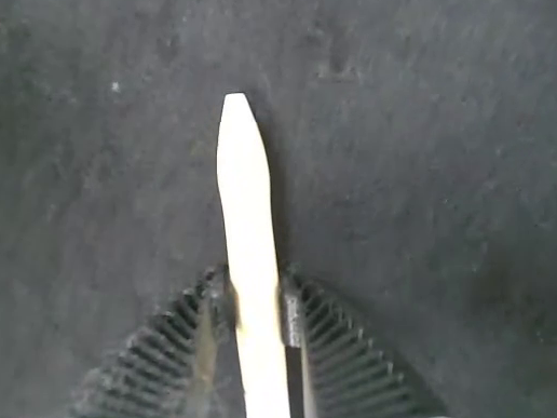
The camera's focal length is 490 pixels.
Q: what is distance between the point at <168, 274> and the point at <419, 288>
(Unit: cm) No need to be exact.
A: 6 centimeters
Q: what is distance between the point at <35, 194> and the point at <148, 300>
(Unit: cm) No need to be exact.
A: 4 centimeters
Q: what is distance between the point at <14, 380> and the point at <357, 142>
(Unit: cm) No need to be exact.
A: 11 centimeters
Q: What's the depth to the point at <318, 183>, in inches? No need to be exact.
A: The point at <318, 183> sits about 5 inches away.
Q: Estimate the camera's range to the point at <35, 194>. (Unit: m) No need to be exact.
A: Somewhere near 0.12 meters.
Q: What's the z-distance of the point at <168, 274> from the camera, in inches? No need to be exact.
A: Somewhere near 5 inches.
